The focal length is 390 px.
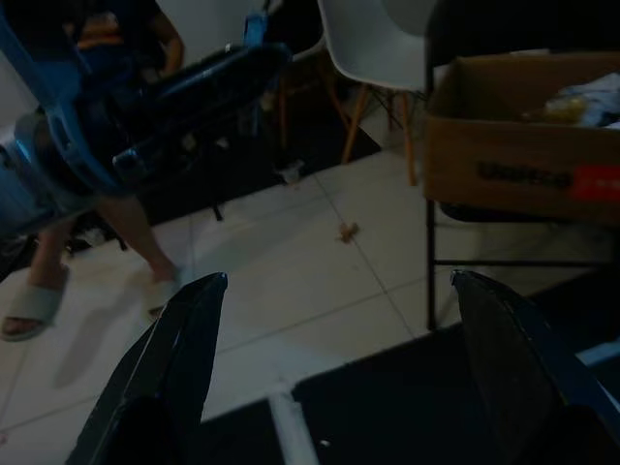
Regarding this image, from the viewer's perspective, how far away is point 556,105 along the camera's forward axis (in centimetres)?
64.6

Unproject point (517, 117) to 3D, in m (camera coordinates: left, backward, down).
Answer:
(-0.447, -0.839, -0.234)

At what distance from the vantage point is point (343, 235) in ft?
4.208

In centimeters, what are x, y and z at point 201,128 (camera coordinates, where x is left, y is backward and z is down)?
(5.6, -20.2, -5.1)

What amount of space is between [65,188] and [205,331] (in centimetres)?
15.5

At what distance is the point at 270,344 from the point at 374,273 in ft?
1.146

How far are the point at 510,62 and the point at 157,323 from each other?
90.8 centimetres

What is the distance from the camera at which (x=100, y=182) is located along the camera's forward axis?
0.197 meters

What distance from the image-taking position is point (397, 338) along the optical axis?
3.118 feet

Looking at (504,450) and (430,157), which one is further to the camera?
(430,157)

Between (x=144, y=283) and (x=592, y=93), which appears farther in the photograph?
(x=144, y=283)

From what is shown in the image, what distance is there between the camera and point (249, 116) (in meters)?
0.212

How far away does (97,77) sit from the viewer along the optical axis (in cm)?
18.7

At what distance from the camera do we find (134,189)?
0.678 feet

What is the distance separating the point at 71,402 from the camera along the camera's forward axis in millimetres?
1016

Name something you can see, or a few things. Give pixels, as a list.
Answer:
- tiled floor (320, 281)

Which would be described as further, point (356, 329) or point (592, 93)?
point (356, 329)

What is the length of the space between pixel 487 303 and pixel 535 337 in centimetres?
1.6
